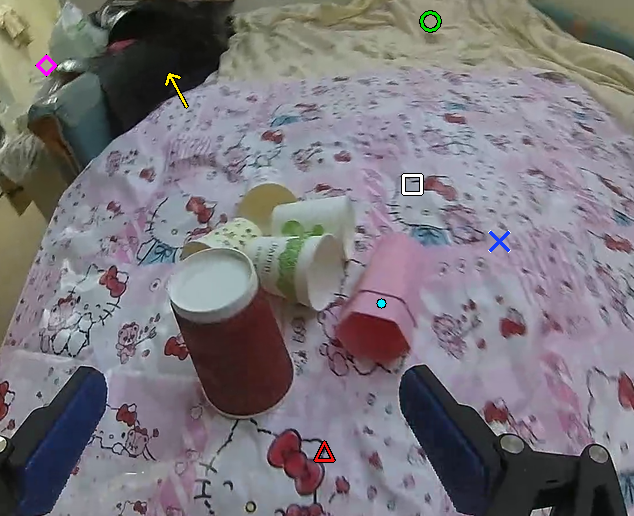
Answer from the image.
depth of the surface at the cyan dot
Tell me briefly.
Roughly 28.1 centimeters from the viewpoint.
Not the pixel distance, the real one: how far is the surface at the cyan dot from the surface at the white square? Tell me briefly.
roughly 24.4 centimeters
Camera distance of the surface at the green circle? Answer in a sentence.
It's roughly 106.7 centimeters from the lens.
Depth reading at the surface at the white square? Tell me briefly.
About 46.9 centimeters from the camera.
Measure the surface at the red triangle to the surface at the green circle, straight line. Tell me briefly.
approx 137.3 centimeters
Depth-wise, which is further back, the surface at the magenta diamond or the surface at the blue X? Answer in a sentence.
I'd go with the surface at the magenta diamond.
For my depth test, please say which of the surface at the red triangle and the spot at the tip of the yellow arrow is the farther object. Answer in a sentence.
My answer is the spot at the tip of the yellow arrow.
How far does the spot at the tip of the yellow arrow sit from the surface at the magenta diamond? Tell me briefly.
Around 259.0 centimeters.
